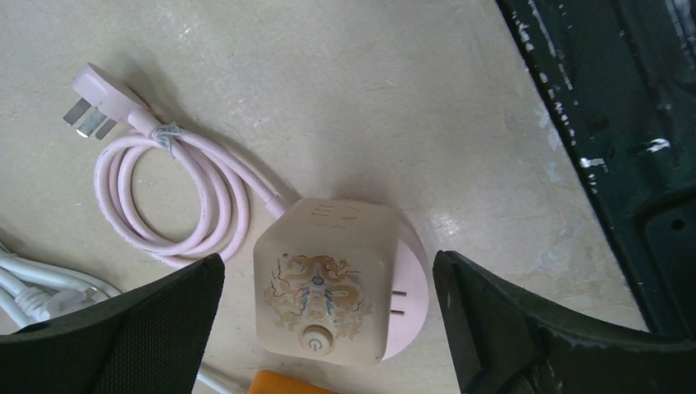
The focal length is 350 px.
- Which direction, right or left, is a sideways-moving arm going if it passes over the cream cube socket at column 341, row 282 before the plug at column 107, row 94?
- left
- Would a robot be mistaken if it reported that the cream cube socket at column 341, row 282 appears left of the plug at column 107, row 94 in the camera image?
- yes
